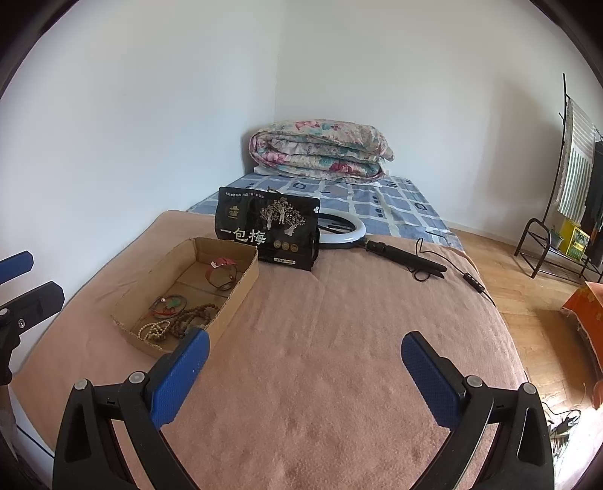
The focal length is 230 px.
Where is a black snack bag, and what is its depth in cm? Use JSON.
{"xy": [279, 223], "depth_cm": 46.9}
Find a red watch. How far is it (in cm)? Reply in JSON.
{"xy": [222, 281], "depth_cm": 43.1}
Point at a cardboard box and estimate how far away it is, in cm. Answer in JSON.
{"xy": [179, 273], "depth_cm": 42.9}
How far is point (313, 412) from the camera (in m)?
0.244
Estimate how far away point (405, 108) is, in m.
1.203
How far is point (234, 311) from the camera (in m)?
0.364
